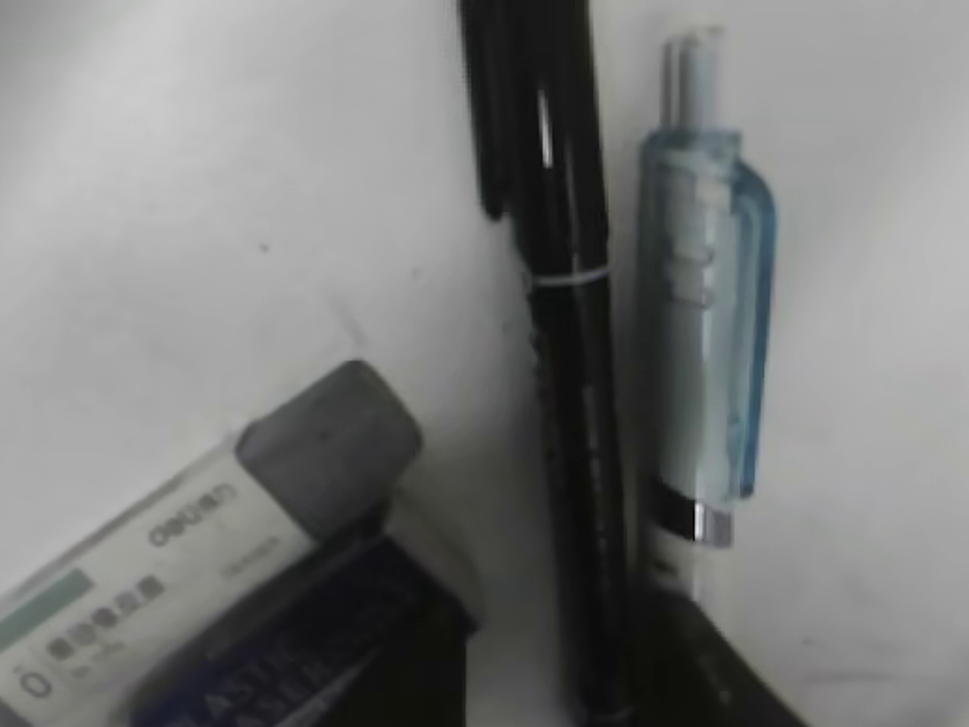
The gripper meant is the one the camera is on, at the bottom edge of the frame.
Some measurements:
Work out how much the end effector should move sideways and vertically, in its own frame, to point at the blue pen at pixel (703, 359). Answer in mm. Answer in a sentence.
To center the blue pen at pixel (703, 359) on the tool axis, the gripper moves 18 millimetres right and 42 millimetres up.
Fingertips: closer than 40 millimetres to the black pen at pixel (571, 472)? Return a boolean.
true
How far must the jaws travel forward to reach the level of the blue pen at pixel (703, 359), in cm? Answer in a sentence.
The approach depth from the fingertips to the blue pen at pixel (703, 359) is about 0.9 centimetres.
